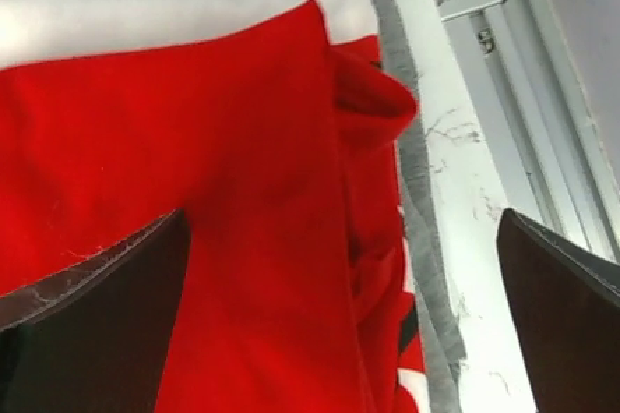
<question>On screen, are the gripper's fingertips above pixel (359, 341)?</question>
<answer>Yes.</answer>
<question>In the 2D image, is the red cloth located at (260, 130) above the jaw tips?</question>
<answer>Yes.</answer>
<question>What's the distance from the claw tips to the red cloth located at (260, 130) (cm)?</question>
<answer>It's 5.0cm.</answer>
